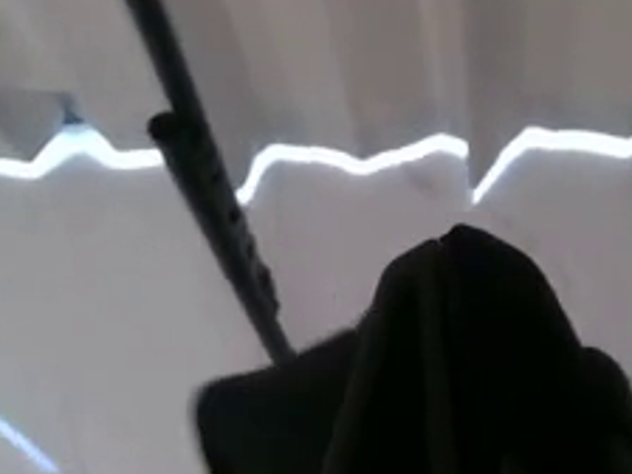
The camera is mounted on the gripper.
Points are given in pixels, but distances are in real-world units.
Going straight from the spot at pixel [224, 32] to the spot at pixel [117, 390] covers 0.6 m.
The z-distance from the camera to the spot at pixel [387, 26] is 1.5 m.
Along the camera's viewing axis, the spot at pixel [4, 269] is 1.5 m out.
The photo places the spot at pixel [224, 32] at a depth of 1.4 m.
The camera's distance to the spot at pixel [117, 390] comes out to 1.4 m.
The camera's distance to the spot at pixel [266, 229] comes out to 1.5 m.
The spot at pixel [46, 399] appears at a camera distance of 1.4 m.
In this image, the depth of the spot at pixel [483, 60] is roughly 1.5 m.
